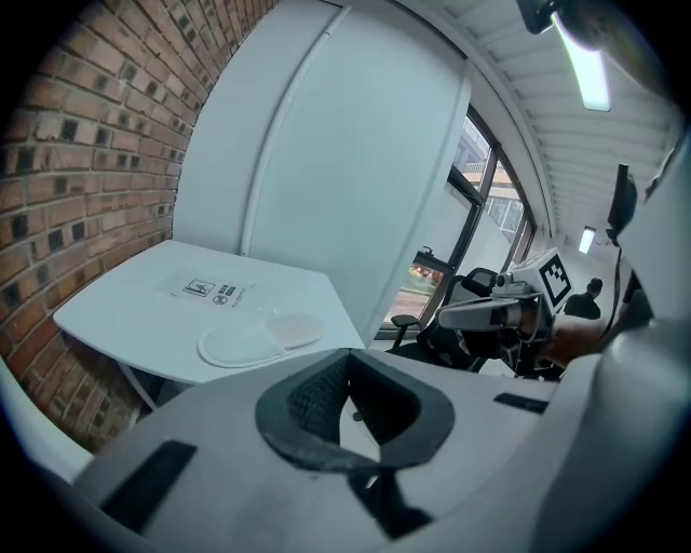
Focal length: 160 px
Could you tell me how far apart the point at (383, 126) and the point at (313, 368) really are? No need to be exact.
1.06 m
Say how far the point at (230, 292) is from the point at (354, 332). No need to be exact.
0.40 m
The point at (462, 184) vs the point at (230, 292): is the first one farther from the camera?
yes
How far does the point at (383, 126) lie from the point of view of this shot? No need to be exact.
0.69 m
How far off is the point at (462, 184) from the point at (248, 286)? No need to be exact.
1.86 m
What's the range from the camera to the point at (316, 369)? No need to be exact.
0.07 m
